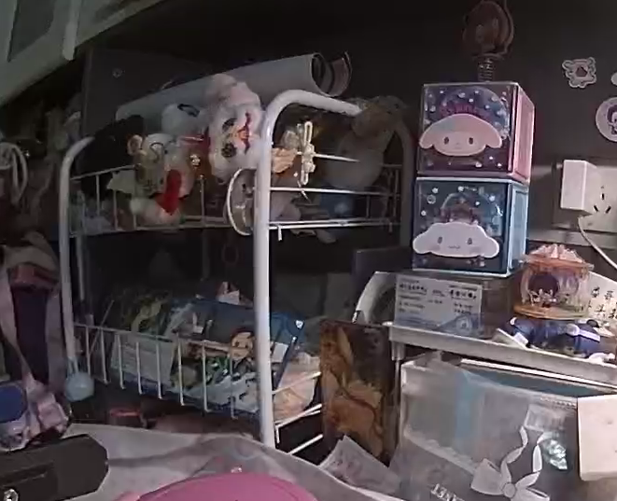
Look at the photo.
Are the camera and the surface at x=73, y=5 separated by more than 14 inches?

Yep.

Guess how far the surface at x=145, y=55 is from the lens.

32.3 inches.

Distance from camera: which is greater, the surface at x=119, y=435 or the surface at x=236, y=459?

The surface at x=119, y=435.

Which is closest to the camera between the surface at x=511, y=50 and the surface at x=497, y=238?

The surface at x=497, y=238.

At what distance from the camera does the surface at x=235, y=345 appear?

23.0 inches.

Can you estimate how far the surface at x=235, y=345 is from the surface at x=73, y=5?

23.6 inches.

